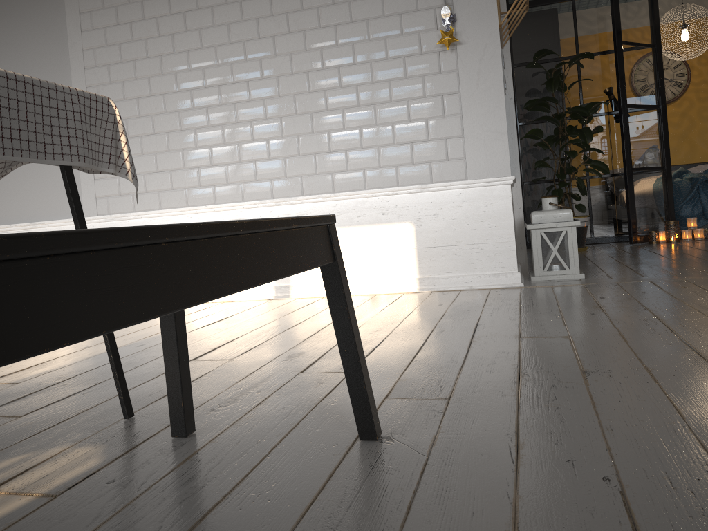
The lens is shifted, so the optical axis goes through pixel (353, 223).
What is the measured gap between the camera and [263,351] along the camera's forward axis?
2.17 m

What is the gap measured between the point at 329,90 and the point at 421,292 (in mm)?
1272

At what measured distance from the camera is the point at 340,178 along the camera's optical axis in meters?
3.53

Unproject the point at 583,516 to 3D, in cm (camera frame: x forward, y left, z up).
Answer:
(86, -32, -41)

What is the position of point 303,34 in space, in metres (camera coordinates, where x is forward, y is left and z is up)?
(3.56, 0.29, 1.10)

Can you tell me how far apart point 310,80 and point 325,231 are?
2572 mm

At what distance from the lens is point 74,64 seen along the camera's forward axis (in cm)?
399

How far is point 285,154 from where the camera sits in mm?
3613

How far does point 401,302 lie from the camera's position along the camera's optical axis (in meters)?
3.10

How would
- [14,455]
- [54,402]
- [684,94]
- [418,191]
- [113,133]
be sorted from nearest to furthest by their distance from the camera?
1. [14,455]
2. [113,133]
3. [54,402]
4. [418,191]
5. [684,94]

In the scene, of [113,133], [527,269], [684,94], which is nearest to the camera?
[113,133]

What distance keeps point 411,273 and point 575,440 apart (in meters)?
2.33

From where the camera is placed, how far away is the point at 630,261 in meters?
4.04

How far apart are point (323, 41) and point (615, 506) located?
10.1 feet

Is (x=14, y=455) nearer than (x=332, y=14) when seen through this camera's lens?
Yes

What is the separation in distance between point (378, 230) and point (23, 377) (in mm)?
1963

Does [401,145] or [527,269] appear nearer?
[401,145]

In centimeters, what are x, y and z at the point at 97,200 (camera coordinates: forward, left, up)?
(397, 166, 15)

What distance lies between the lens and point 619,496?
908 millimetres

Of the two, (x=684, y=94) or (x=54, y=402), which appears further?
(x=684, y=94)

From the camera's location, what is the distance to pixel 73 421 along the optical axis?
153 centimetres

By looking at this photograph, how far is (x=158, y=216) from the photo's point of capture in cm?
387

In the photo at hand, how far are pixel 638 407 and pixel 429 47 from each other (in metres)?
2.49
